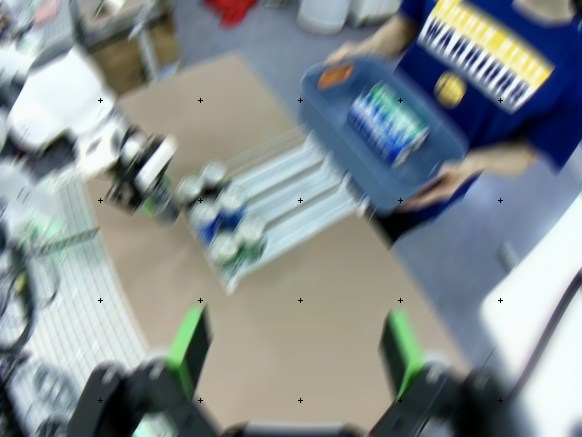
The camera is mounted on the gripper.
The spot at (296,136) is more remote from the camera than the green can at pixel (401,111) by twenty-nine centimetres.
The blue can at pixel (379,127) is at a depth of fifty-seven centimetres.
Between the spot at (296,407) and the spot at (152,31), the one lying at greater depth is the spot at (152,31).
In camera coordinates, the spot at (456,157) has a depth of fifty-four centimetres.
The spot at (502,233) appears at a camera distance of one hundred eighty-six centimetres.
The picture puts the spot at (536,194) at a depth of two hundred two centimetres.
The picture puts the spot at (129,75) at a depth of one hundred seventy-six centimetres.
